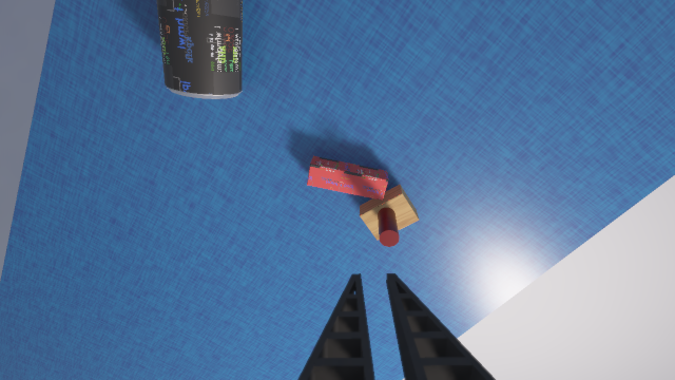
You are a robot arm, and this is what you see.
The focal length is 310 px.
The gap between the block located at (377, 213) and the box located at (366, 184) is 0.5 cm.
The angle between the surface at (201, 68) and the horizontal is 22°.
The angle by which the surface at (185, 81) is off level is 2°.
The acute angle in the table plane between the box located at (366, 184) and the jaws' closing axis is 11°.
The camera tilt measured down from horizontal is 63°.
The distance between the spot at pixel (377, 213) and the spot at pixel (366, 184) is 4.4 cm.
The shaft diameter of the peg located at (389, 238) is 2.2 cm.
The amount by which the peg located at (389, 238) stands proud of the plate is 5.1 cm.
